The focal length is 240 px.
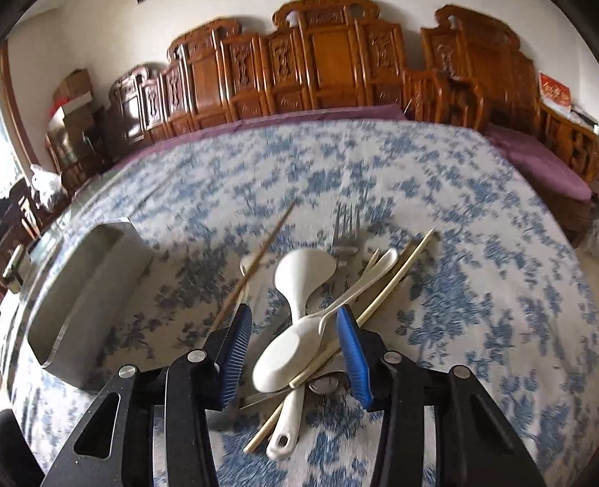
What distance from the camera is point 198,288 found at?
217 millimetres

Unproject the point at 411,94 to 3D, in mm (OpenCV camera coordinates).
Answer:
(464, -618, 769)

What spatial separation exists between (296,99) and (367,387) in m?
1.239

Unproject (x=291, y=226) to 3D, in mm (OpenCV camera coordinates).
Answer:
(-9, -18, 260)

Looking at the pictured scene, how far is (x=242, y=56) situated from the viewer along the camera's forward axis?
956 mm

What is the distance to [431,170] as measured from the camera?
0.304 meters

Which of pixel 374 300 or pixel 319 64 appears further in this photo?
pixel 319 64

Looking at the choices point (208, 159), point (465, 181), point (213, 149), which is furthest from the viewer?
point (213, 149)

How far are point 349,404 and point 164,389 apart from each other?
0.115 metres

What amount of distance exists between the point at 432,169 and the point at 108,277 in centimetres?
44.1

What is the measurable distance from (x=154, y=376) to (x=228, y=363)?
2.9cm

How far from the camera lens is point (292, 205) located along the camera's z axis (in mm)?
287

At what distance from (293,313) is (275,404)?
0.066 m

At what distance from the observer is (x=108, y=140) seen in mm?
1395

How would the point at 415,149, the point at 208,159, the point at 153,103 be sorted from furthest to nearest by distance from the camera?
the point at 153,103 > the point at 208,159 > the point at 415,149

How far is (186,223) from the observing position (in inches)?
11.96

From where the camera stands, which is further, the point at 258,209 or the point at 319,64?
the point at 319,64

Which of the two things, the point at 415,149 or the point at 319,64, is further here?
the point at 319,64

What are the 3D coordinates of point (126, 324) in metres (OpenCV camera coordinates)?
(-0.182, 0.084, 0.194)

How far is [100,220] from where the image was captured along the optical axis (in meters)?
0.400

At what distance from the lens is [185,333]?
0.182m

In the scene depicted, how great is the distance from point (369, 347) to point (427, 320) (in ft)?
0.319

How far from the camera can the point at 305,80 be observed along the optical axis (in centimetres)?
97.6
